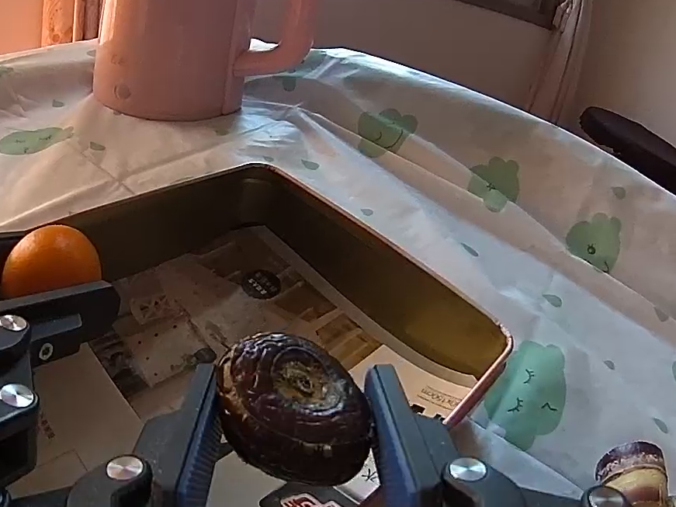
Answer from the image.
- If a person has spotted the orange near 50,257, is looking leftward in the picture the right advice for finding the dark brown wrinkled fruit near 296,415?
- no
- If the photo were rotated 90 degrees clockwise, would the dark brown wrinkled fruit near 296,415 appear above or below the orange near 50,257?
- below
